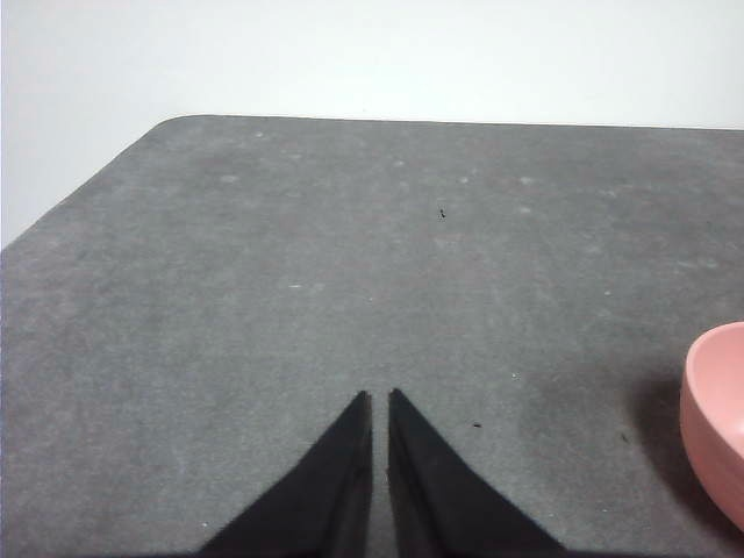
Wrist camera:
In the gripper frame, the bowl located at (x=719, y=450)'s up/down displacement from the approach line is 6.2 cm down.
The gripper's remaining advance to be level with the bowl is 6.3 cm.
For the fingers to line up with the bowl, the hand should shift 12.9 cm right.
